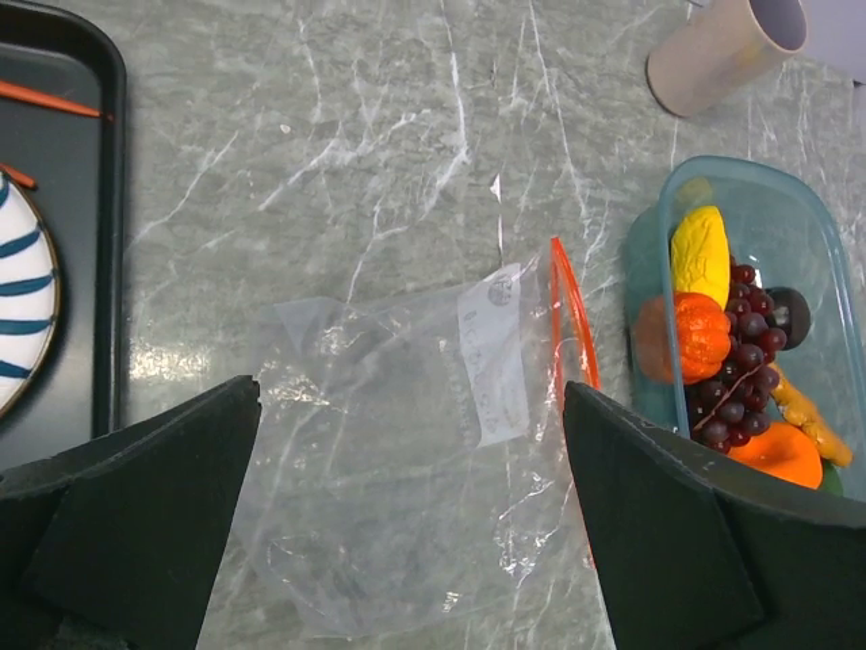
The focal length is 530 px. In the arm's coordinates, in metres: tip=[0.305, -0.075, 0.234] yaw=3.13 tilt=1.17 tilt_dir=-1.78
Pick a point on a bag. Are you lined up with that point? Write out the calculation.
Bag: at (407, 494)
Where the gripper would land if lowered straight down: (280, 427)
Offset right in the image ≈ 0.092 m
Offset up in the image ≈ -0.044 m
Image right, in the arm's axes = (cos(yaw), sin(yaw)) = (cos(3.13), sin(3.13)) = (-1.000, 0.012)
Image up, in the arm's axes = (-sin(yaw), cos(yaw)) = (-0.012, -1.000)
Move = offset right × image right + offset up × image up = 0.092 × (-1.000, 0.012) + (-0.044) × (-0.012, -1.000) = (-0.091, 0.045) m
Target = tip + move = (0.305, -0.075) + (-0.091, 0.045) = (0.214, -0.030) m
Distance to move = √((-0.091)² + 0.045²) = 0.102 m
Lined up (within 0.02 m)? 0.102 ≥ 0.02, so no
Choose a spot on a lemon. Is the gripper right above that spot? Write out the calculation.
Lemon: at (698, 244)
Where the gripper would land if lowered straight down: (280, 427)
Offset right in the image ≈ 0.355 m
Offset up in the image ≈ 0.175 m
Image right, in the arm's axes = (cos(yaw), sin(yaw)) = (cos(3.13), sin(3.13)) = (-1.000, 0.012)
Image up, in the arm's axes = (-sin(yaw), cos(yaw)) = (-0.012, -1.000)
Move = offset right × image right + offset up × image up = 0.355 × (-1.000, 0.012) + 0.175 × (-0.012, -1.000) = (-0.357, -0.171) m
Target = tip + move = (0.305, -0.075) + (-0.357, -0.171) = (-0.052, -0.246) m
Distance to move = √((-0.357)² + (-0.171)²) = 0.396 m
Lined up (within 0.02 m)? 0.396 ≥ 0.02, so no
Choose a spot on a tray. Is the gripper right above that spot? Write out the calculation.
Tray: at (56, 53)
Where the gripper would land if lowered straight down: (280, 427)
Offset right in the image ≈ -0.156 m
Offset up in the image ≈ 0.221 m
Image right, in the arm's axes = (cos(yaw), sin(yaw)) = (cos(3.13), sin(3.13)) = (-1.000, 0.012)
Image up, in the arm's axes = (-sin(yaw), cos(yaw)) = (-0.012, -1.000)
Move = offset right × image right + offset up × image up = -0.156 × (-1.000, 0.012) + 0.221 × (-0.012, -1.000) = (0.153, -0.223) m
Target = tip + move = (0.305, -0.075) + (0.153, -0.223) = (0.458, -0.298) m
Distance to move = √(0.153² + (-0.223)²) = 0.270 m
Lined up (within 0.02 m)? 0.270 ≥ 0.02, so no
